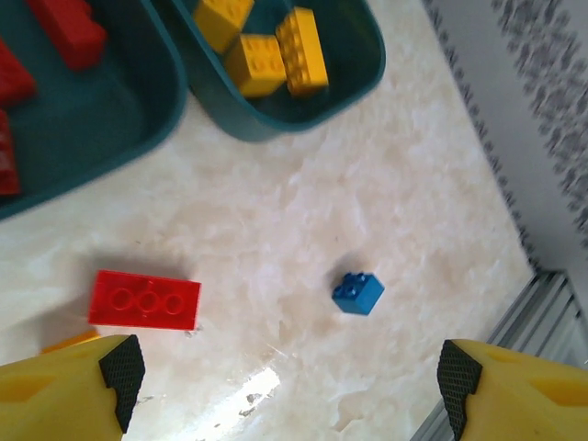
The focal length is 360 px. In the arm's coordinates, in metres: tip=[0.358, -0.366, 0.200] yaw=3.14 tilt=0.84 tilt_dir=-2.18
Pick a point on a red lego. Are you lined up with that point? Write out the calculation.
Red lego: pixel (127, 299)
Where the gripper would land if it went straight down: (153, 320)
Gap right in the picture ≈ -0.017 m
Gap up in the picture ≈ 0.013 m
Picture right, in the arm's axes = (cos(yaw), sin(yaw)) = (cos(3.14), sin(3.14)) = (-1.000, 0.002)
Picture up, in the arm's axes = (-sin(yaw), cos(yaw)) = (-0.002, -1.000)
Move = gap right × picture right + gap up × picture up = -0.017 × (-1.000, 0.002) + 0.013 × (-0.002, -1.000) = (0.017, -0.013) m
Goal = tip + move = (0.358, -0.366) + (0.017, -0.013) = (0.375, -0.379) m
Distance to move = √(0.017² + (-0.013)²) = 0.021 m
Lined up (within 0.02 m)? 0.021 ≥ 0.02, so no
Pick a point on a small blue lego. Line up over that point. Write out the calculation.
Small blue lego: pixel (358, 293)
Where the gripper would land if it went straight down: (153, 320)
Gap right in the picture ≈ 0.160 m
Gap up in the picture ≈ 0.018 m
Picture right, in the arm's axes = (cos(yaw), sin(yaw)) = (cos(3.14), sin(3.14)) = (-1.000, 0.002)
Picture up, in the arm's axes = (-sin(yaw), cos(yaw)) = (-0.002, -1.000)
Move = gap right × picture right + gap up × picture up = 0.160 × (-1.000, 0.002) + 0.018 × (-0.002, -1.000) = (-0.160, -0.018) m
Goal = tip + move = (0.358, -0.366) + (-0.160, -0.018) = (0.198, -0.384) m
Distance to move = √((-0.160)² + (-0.018)²) = 0.161 m
Lined up already (within 0.02 m)? 0.161 ≥ 0.02, so no
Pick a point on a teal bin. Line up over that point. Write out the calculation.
Teal bin: pixel (352, 41)
Where the gripper would land if it went straight down: (153, 320)
Gap right in the picture ≈ 0.145 m
Gap up in the picture ≈ 0.238 m
Picture right, in the arm's axes = (cos(yaw), sin(yaw)) = (cos(3.14), sin(3.14)) = (-1.000, 0.002)
Picture up, in the arm's axes = (-sin(yaw), cos(yaw)) = (-0.002, -1.000)
Move = gap right × picture right + gap up × picture up = 0.145 × (-1.000, 0.002) + 0.238 × (-0.002, -1.000) = (-0.145, -0.238) m
Goal = tip + move = (0.358, -0.366) + (-0.145, -0.238) = (0.213, -0.604) m
Distance to move = √((-0.145)² + (-0.238)²) = 0.279 m
Lined up already (within 0.02 m)? 0.279 ≥ 0.02, so no
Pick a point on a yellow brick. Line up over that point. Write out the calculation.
Yellow brick: pixel (254, 64)
Where the gripper would land if it went straight down: (153, 320)
Gap right in the picture ≈ 0.050 m
Gap up in the picture ≈ 0.181 m
Picture right, in the arm's axes = (cos(yaw), sin(yaw)) = (cos(3.14), sin(3.14)) = (-1.000, 0.002)
Picture up, in the arm's axes = (-sin(yaw), cos(yaw)) = (-0.002, -1.000)
Move = gap right × picture right + gap up × picture up = 0.050 × (-1.000, 0.002) + 0.181 × (-0.002, -1.000) = (-0.050, -0.181) m
Goal = tip + move = (0.358, -0.366) + (-0.050, -0.181) = (0.308, -0.547) m
Distance to move = √((-0.050)² + (-0.181)²) = 0.188 m
Lined up already (within 0.02 m)? 0.188 ≥ 0.02, so no
